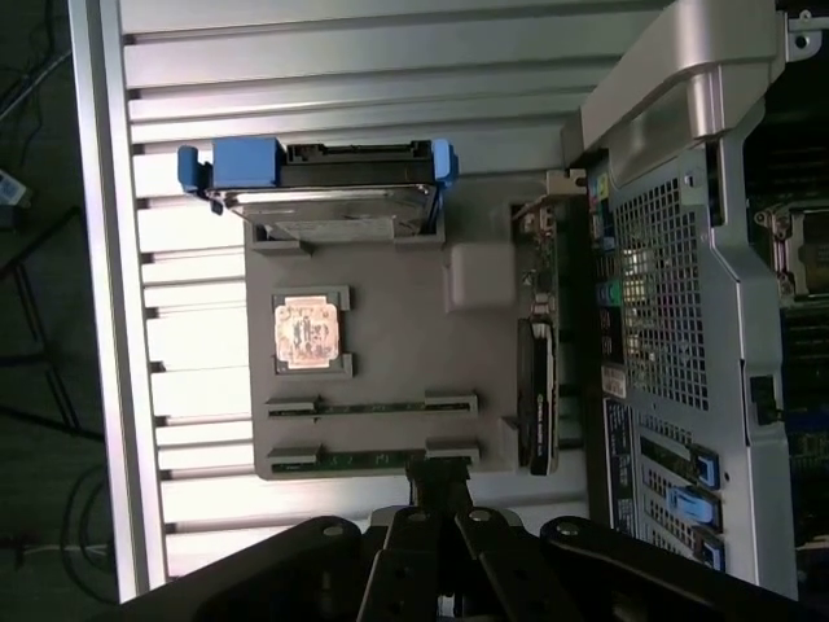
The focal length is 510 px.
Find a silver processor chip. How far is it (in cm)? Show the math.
Location: (306, 323)
Edges: (305, 297), (308, 368)
Span in pixels = √((308 − 305)² + (368 − 297)²) = 71 px
Real span ≈ 4.9 cm
Distance from the camera = focal length × real span / span in pixels = 510 × 4.9 / 71 = 35.2 cm
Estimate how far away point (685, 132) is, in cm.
22.8
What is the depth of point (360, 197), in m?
0.22
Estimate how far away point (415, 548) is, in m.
0.09
